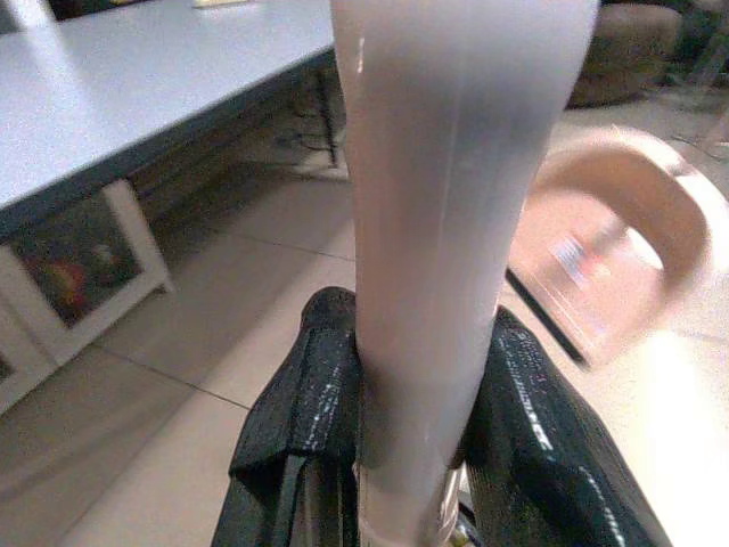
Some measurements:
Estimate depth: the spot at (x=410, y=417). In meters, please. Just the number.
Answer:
0.070
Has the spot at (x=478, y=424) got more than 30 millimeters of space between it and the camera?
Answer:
yep
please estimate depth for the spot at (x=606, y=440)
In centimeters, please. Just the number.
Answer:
6.4
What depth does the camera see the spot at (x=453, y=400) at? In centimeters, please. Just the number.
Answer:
6.9
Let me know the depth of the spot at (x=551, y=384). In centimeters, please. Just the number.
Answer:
6.5
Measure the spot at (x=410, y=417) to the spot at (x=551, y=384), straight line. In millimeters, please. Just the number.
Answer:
21
